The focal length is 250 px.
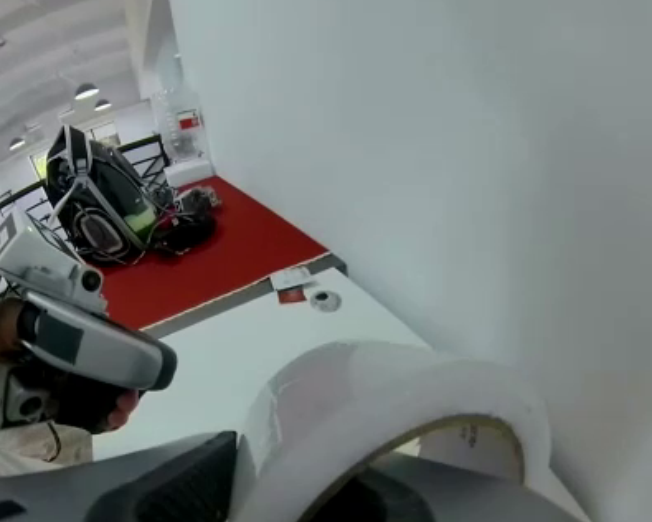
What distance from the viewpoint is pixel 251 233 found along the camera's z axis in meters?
0.790

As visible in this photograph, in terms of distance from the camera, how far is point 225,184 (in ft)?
4.221

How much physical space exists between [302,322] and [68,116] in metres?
6.765

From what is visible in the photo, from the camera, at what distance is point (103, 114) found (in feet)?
12.448

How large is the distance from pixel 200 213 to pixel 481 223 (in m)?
0.785

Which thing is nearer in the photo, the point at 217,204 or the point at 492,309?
the point at 492,309

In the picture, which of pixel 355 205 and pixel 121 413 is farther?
pixel 355 205

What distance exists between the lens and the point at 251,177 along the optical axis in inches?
40.02

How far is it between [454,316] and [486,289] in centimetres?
7.8

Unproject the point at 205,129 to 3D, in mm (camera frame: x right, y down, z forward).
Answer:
(-687, -840, 1376)

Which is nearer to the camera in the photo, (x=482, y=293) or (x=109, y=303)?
(x=482, y=293)

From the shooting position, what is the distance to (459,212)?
379mm

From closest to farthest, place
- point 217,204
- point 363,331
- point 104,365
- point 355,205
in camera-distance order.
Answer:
1. point 104,365
2. point 363,331
3. point 355,205
4. point 217,204

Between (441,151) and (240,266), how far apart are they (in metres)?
0.507

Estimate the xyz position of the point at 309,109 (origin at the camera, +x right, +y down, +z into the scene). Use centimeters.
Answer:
(-2.6, -37.0, 59.1)

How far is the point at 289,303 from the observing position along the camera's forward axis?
523 millimetres

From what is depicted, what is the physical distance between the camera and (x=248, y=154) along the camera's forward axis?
96.8 cm

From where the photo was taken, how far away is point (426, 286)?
46.2 cm

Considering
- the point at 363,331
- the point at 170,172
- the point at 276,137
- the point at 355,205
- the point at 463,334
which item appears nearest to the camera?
the point at 463,334

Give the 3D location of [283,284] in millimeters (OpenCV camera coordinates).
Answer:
(-95, 53, 556)

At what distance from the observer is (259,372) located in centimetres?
37.4

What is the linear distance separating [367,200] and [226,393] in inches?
17.99

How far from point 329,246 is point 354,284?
0.503 ft
